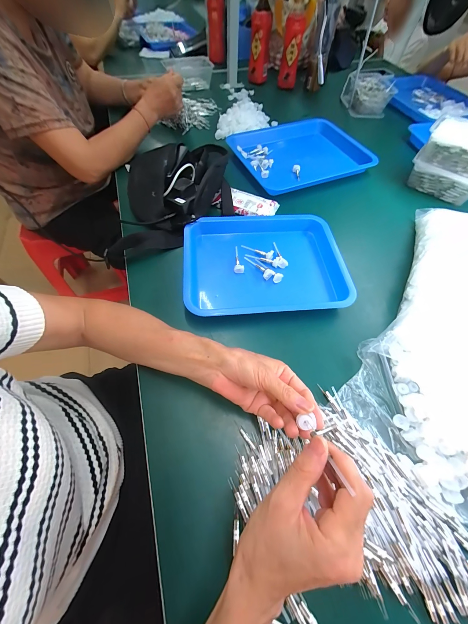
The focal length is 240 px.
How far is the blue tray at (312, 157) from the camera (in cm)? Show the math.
Endpoints: (226, 140), (377, 163)
True size ~ 41.3 cm
Apparent size = sqrt((377 - 226)**2 + (163 - 140)**2) = 153 px
Distance = focal length * true size / apparent size = 240 * 41.3 / 153 = 64.8 cm
